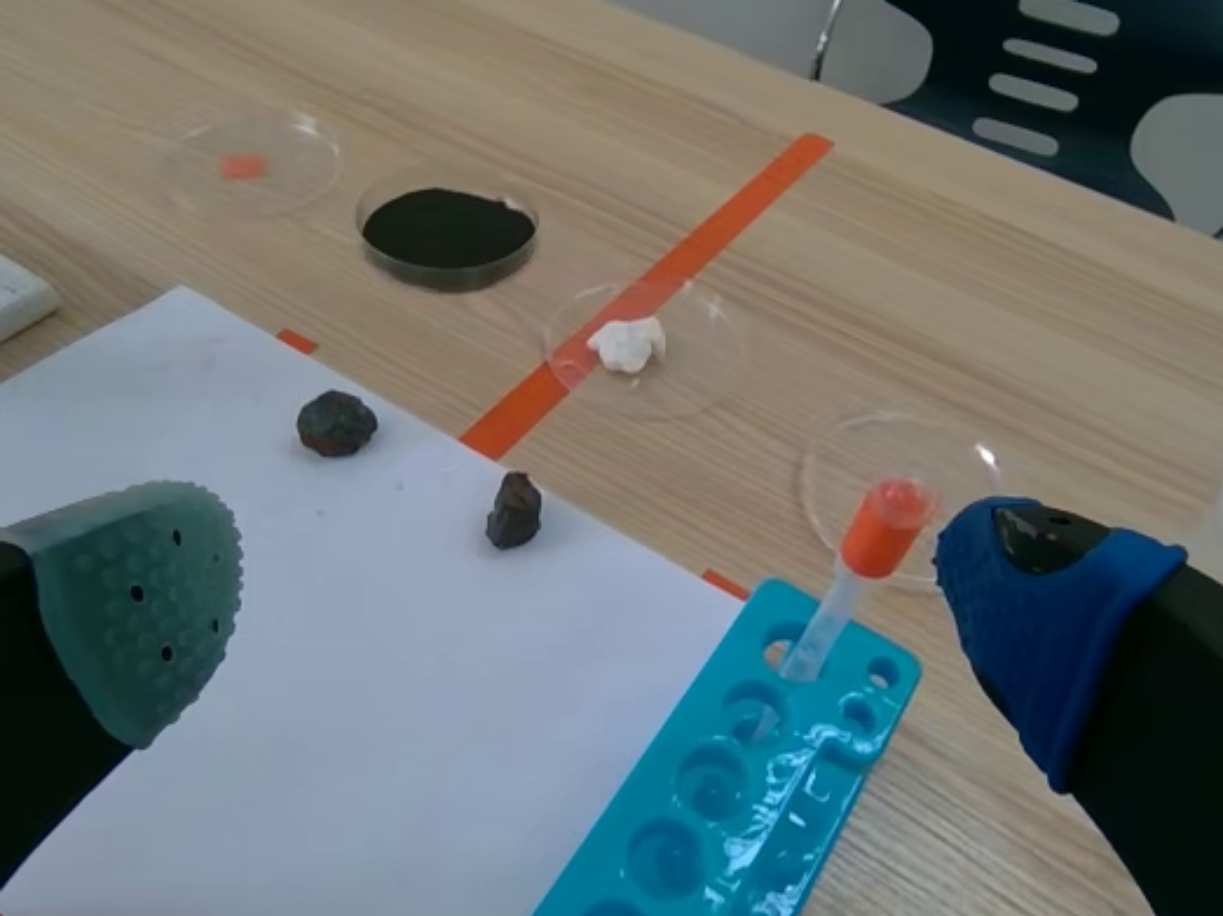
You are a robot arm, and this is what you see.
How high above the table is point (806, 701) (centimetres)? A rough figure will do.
2
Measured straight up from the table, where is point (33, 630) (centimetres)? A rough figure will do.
21
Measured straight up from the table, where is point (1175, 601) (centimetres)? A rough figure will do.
22
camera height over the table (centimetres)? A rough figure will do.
28
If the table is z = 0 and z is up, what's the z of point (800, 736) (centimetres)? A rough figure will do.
2
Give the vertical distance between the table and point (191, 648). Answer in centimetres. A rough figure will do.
19
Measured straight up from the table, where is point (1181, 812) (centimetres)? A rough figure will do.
21
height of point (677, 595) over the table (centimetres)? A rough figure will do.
0
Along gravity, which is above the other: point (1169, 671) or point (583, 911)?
point (1169, 671)
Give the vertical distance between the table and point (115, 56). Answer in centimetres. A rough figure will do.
0
